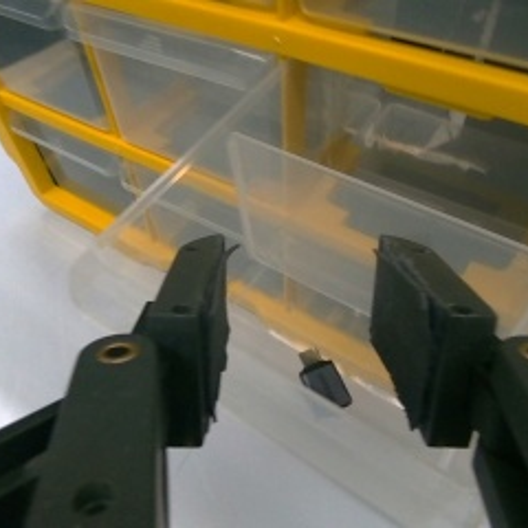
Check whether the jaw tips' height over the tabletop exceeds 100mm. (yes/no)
yes
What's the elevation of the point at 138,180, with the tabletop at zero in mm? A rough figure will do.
around 94mm
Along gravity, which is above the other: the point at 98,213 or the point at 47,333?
the point at 98,213
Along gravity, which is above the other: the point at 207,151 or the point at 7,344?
the point at 207,151
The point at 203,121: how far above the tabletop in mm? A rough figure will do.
around 155mm
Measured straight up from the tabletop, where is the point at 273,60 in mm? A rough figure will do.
around 199mm
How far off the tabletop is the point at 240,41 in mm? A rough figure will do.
around 204mm
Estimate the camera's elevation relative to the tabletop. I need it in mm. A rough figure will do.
around 295mm
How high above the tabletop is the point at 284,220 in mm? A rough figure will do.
around 160mm
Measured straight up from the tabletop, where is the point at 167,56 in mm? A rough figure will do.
around 191mm
